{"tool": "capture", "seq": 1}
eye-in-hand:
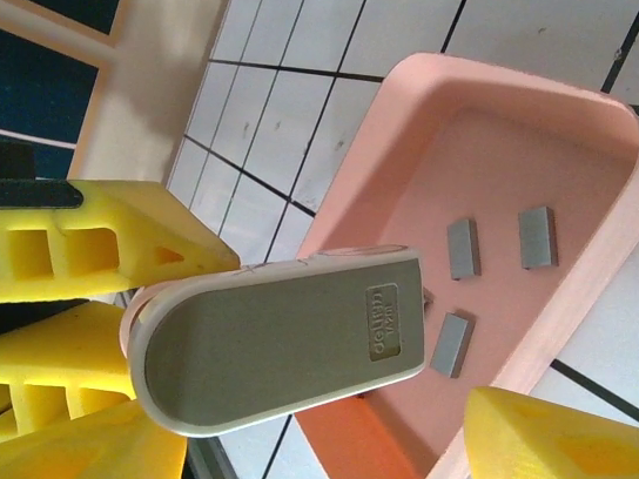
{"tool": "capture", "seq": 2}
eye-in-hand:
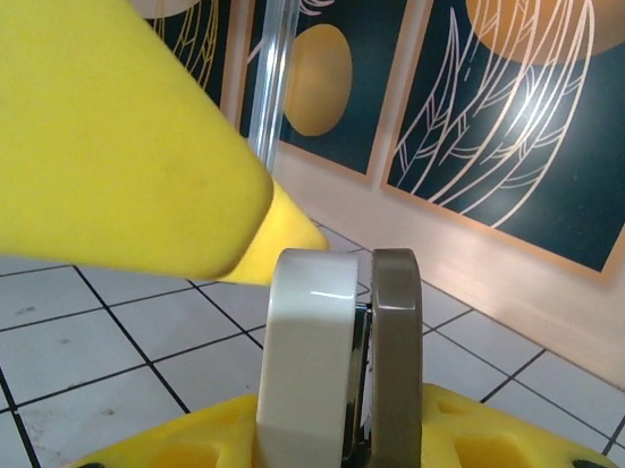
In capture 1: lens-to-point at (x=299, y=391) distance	3.4 inches
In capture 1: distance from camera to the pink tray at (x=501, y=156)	8.5 inches
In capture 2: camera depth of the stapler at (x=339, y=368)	2.9 inches
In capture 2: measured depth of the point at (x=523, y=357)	19.7 inches
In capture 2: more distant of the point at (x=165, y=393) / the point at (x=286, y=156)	the point at (x=286, y=156)
